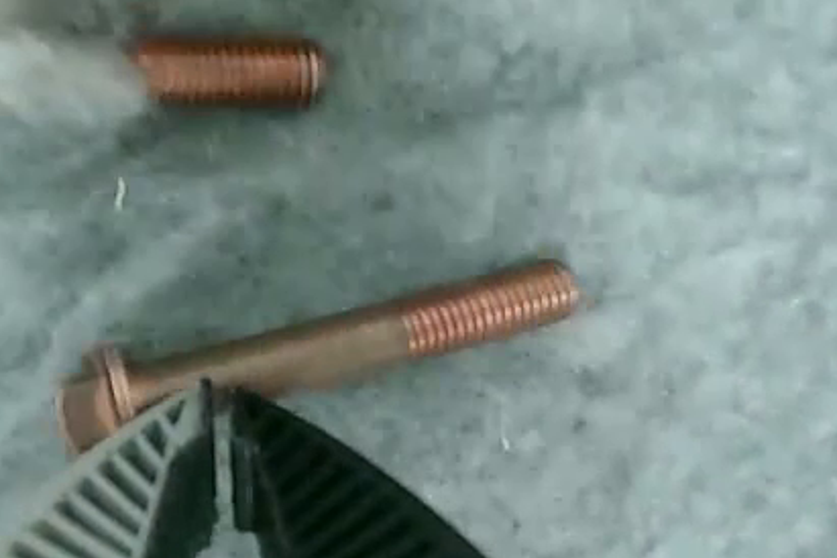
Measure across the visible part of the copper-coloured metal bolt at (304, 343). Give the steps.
Physical size ≈ 7.4 cm
Endpoints: (58, 407), (573, 275)
Size in pixels = √((573 - 58)² + (407 - 275)²) = 532 px
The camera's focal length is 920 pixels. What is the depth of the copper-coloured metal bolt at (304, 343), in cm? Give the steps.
Depth = focal length · physical size / size in pixels = 920 · 7.4 / 532 = 12.8 cm
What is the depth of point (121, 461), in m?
0.107
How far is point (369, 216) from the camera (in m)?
0.129
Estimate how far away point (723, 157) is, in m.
0.136
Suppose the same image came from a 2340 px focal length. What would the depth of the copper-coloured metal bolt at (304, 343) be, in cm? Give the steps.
Depth = focal length · physical size / size in pixels = 2340 · 7.4 / 532 = 32.5 cm
